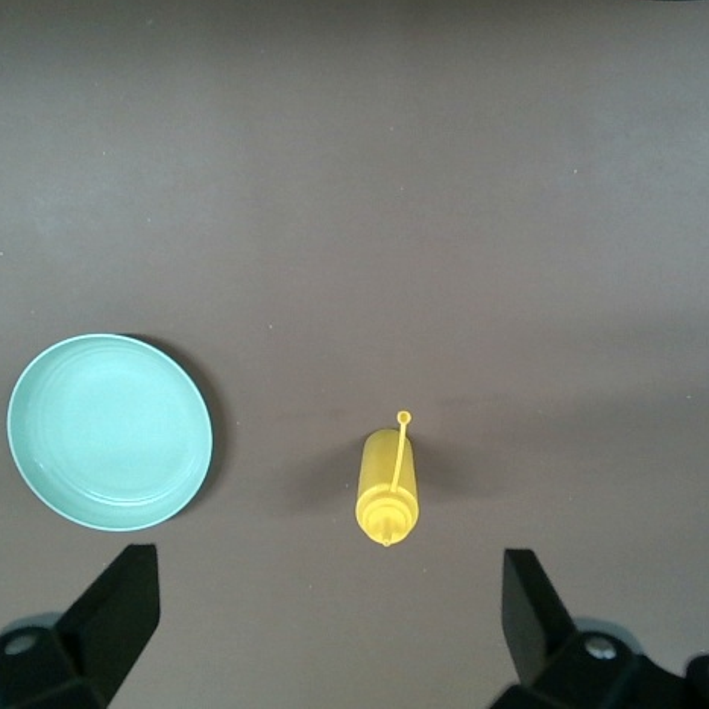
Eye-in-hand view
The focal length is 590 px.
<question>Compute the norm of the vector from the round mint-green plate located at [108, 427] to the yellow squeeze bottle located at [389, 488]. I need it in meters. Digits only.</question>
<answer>0.31</answer>
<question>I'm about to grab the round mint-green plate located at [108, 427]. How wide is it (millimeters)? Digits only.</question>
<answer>198</answer>
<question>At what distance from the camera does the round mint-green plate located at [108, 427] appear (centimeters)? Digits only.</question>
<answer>58</answer>
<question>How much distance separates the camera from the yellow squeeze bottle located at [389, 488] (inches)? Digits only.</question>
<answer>17</answer>
